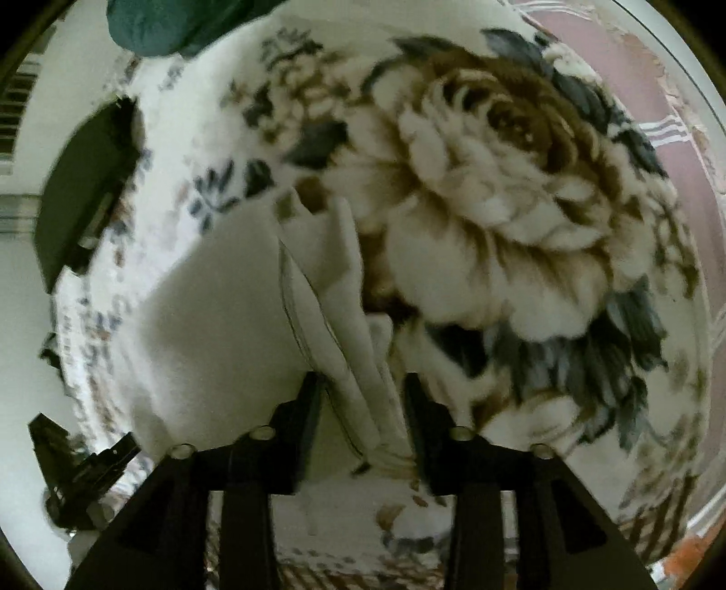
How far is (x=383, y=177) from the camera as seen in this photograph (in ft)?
0.53

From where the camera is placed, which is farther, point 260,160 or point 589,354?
point 260,160

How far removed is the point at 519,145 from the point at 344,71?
143mm

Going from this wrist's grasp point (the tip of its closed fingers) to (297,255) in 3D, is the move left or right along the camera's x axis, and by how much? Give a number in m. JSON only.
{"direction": "left", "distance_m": 0.040}

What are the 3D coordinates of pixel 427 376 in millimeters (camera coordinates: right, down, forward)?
(37, 44, 152)

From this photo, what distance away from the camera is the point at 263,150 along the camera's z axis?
192mm

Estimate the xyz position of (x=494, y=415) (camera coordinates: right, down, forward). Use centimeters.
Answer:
(7.4, 6.5, 13.4)

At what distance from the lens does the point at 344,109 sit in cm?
16.8

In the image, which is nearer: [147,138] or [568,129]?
[568,129]

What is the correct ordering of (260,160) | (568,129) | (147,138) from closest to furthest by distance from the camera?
(568,129) < (260,160) < (147,138)

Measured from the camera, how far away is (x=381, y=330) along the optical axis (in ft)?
0.52

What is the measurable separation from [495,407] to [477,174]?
0.13 meters

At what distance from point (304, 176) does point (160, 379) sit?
0.21 metres

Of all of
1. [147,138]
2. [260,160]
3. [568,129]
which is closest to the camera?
[568,129]

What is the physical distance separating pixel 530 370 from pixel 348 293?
11.2 cm

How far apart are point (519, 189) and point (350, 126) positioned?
117 mm

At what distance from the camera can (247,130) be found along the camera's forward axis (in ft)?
0.65

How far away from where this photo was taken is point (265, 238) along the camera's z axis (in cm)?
16.8

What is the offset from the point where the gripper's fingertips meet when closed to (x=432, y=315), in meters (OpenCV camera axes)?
(0.038, -0.027, 0.024)

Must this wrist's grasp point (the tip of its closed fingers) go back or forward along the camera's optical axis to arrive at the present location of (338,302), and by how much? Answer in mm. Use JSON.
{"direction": "forward", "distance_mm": 31}

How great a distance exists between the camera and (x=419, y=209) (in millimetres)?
156

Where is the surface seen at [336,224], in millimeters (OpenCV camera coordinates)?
(-15, -45, 168)

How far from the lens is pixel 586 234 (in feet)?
0.39

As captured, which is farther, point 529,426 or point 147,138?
point 147,138

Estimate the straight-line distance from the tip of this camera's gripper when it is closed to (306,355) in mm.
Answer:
44

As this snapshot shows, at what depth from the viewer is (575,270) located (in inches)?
4.77

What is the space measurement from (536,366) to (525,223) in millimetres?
78
